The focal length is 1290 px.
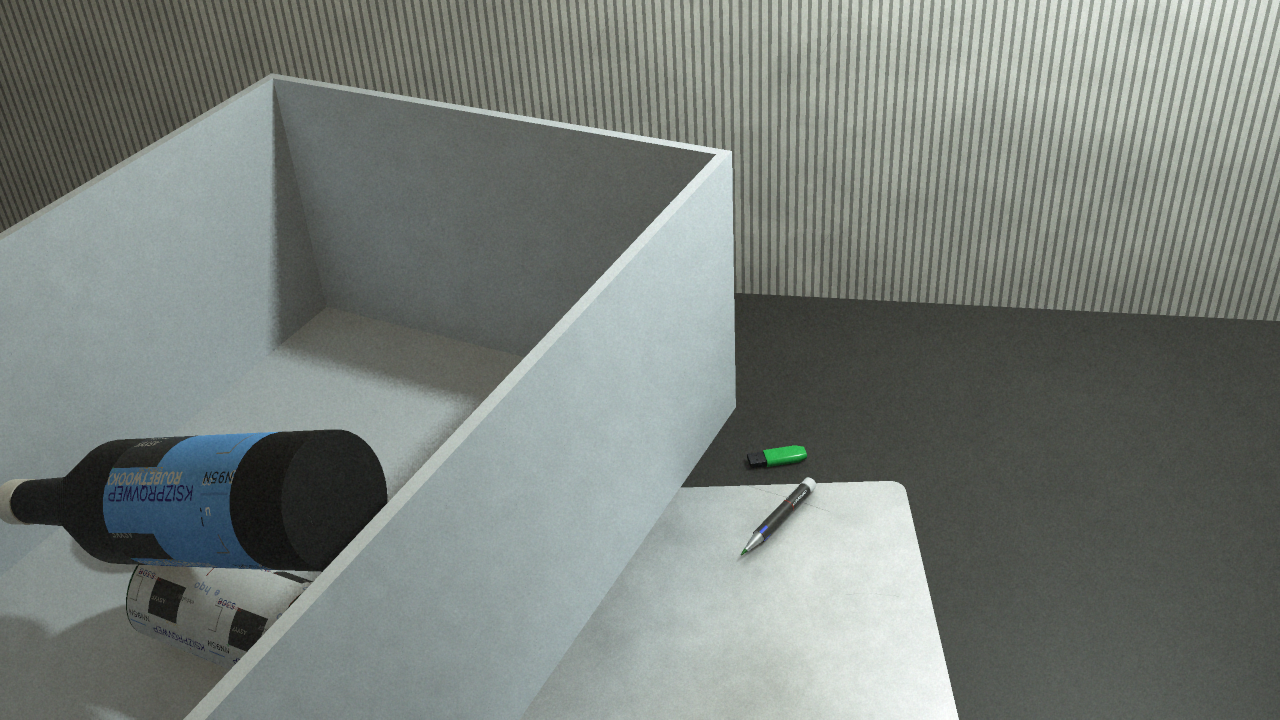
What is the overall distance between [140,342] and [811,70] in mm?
583

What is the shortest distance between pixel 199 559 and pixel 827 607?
1.263 ft

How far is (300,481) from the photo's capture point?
2.201ft

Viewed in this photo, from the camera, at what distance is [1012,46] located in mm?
1054

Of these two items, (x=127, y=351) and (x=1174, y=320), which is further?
(x=1174, y=320)

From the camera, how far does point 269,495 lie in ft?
2.181

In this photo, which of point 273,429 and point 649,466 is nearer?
point 649,466

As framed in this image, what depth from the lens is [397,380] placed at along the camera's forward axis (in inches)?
41.54

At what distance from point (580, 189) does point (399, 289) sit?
228mm

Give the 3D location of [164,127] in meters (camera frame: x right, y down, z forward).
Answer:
(-0.460, -0.225, 1.250)

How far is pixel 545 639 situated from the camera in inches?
30.69

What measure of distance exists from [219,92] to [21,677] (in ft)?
1.980

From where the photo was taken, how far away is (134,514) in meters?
0.726

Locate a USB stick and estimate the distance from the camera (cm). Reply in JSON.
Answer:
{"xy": [777, 456], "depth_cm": 94.4}

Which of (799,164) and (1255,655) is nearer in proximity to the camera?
(1255,655)

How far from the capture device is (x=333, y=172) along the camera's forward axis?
1.054 meters

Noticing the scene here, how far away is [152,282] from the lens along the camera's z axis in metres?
0.959

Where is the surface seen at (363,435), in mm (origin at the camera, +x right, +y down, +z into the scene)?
(-214, 58, 998)
